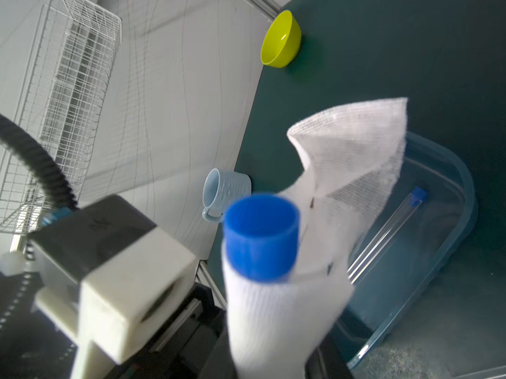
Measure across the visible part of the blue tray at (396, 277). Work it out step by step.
Actual size ≈ 24.2 cm
Edge pixels: (356, 365), (452, 152)
Size in pixels = sqrt((452 - 356)^2 + (365 - 152)^2) = 234 px
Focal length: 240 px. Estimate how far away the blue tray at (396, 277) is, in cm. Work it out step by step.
Depth = focal length * actual size / size in pixels = 240 * 24.2 / 234 = 24.8 cm
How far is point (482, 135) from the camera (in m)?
0.239
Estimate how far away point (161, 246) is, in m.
0.090
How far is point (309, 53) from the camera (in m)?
0.509
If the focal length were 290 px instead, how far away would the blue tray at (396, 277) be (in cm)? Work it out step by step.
Depth = focal length * actual size / size in pixels = 290 * 24.2 / 234 = 30.0 cm
